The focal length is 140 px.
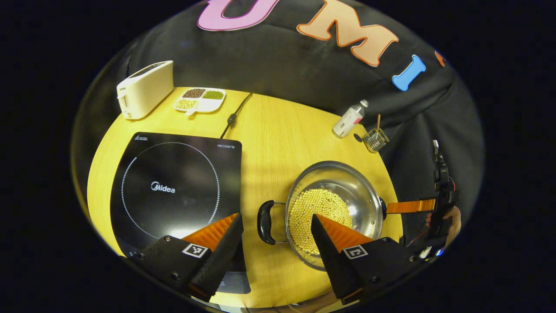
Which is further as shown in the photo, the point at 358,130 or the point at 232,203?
the point at 358,130

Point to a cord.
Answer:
(234, 114)

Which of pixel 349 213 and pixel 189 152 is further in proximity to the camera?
pixel 349 213

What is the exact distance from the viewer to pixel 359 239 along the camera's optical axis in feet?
0.27

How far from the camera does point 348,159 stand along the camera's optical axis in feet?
1.38

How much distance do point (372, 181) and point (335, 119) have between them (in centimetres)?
33.4

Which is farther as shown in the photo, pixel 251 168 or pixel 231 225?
pixel 251 168

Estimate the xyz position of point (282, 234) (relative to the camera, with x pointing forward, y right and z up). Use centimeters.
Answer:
(23.1, 0.7, -16.2)

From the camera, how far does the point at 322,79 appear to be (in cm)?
41.2

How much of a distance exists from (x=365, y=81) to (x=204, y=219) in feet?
2.22

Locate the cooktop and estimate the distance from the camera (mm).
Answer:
(173, 186), 168 mm

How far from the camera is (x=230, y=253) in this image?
0.09 meters

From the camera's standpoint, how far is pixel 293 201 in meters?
0.24

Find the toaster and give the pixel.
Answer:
(143, 89)

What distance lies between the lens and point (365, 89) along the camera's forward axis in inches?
16.72

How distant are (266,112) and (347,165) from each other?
0.30 metres

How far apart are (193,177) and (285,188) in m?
0.19

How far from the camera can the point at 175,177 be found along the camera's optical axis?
0.580 ft

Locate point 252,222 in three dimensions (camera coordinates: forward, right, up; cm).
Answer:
(22.6, -4.8, -12.8)

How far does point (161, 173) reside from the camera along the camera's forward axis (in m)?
0.17
